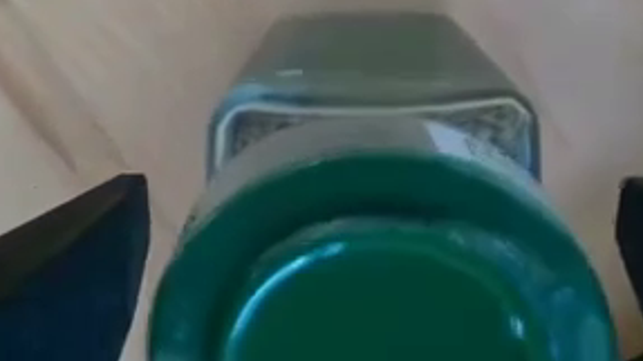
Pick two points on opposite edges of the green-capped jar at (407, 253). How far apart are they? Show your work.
Physical span ≈ 4.0 cm
Edge pixels: (173, 253), (583, 253)
Span in the image = 583 − 173 = 410 px
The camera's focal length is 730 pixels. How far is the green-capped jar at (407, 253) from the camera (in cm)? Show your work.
Depth = focal length × physical span ÷ span in the image = 730 × 4.0 ÷ 410 = 7.1 cm
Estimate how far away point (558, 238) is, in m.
0.069
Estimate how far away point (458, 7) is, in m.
0.168
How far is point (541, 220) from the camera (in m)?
0.069
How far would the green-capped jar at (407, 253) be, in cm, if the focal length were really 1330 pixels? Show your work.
Depth = focal length × physical span ÷ span in the image = 1330 × 4.0 ÷ 410 = 13.0 cm
